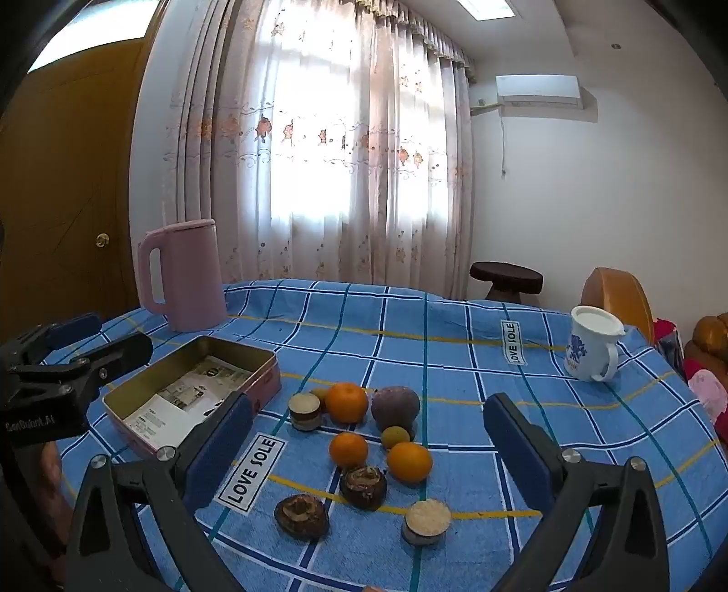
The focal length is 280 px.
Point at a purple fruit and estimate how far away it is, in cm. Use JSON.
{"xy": [395, 405], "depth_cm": 26.6}
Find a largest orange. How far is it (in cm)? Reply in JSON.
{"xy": [347, 401], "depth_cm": 28.2}
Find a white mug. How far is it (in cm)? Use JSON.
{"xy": [590, 358], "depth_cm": 32.3}
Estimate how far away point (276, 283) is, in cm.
59.1
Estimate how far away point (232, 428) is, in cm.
8.8
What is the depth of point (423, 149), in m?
1.768
